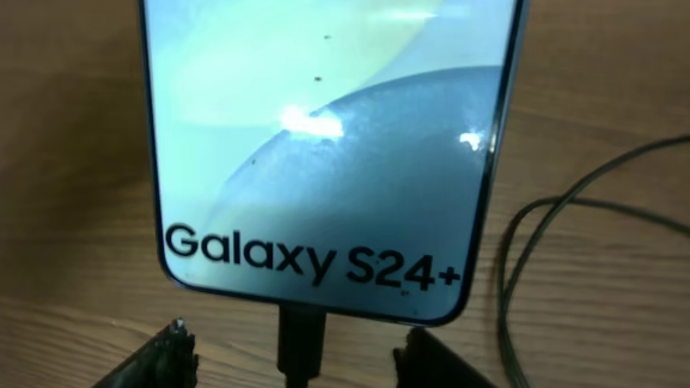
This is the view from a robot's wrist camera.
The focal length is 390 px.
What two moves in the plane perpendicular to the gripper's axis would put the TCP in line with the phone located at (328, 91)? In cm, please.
right: 0.5 and up: 6.0
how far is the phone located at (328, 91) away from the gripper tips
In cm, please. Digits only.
6.0
